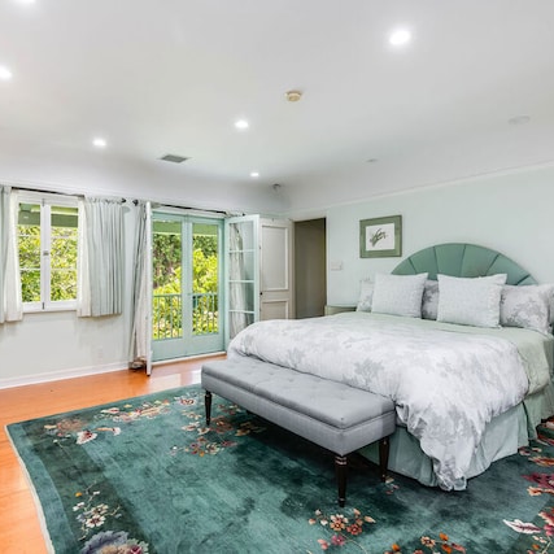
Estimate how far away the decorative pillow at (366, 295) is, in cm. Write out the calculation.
Edges: (367, 278), (363, 312)
True span ≈ 39.5 cm
Apparent span = √((367 − 363)² + (312 − 278)²) = 34 px
Focal length ≈ 400 px
Distance from the camera = focal length × true span / apparent span = 400 × 39.5 / 34 = 464.7 cm
